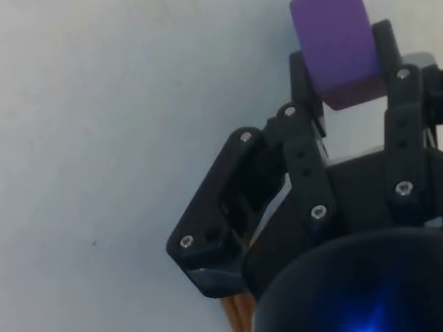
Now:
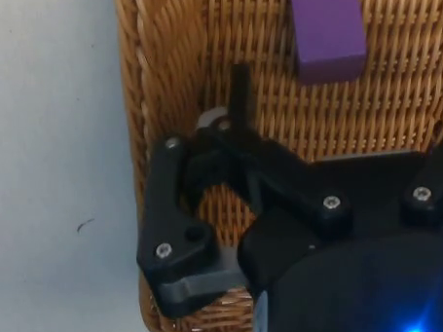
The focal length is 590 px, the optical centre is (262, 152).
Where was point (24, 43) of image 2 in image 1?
[186, 318]
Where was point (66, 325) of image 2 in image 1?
out of view
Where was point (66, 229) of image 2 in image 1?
out of view
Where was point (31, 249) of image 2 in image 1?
out of view
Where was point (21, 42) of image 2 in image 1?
[184, 317]
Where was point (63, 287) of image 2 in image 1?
out of view
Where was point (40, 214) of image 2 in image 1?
out of view
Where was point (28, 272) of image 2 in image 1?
out of view
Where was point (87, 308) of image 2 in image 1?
out of view
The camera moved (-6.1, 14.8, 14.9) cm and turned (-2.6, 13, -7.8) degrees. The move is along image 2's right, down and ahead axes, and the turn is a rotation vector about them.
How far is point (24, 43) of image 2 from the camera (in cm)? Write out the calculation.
In image 1: (186, 318)
Lens distortion: small
Corrected for the turn = (186, 318) rotated by (2.6, -13, 7.8) degrees = (24, 277)
Disparity in y = 277 − 43 = 234 px
Pixels from centre = 277 − 152 = 125 px
Depth = (focal length × move down − pixels from centre × move ahead) / disparity = (590 × 14.8 − 125 × 14.9) / 234 = (8732 − 1862.5) / 234 = 6869.5 / 234 = 29.4 cm
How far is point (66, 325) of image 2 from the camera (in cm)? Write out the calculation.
In image 1: out of view, so can't triangulate
Depth by eye ≈ 43.8 cm
